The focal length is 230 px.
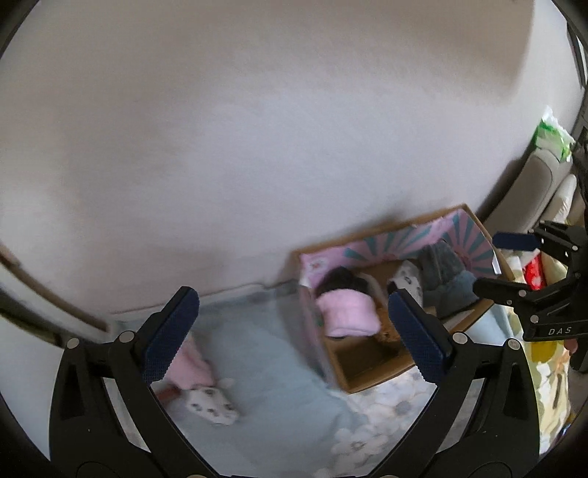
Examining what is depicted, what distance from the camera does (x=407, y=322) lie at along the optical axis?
3.42 inches

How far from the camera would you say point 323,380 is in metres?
0.268

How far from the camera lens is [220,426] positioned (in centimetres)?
22.5

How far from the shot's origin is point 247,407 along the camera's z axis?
240mm

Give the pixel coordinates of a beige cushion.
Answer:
(533, 188)

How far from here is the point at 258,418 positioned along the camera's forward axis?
234 mm
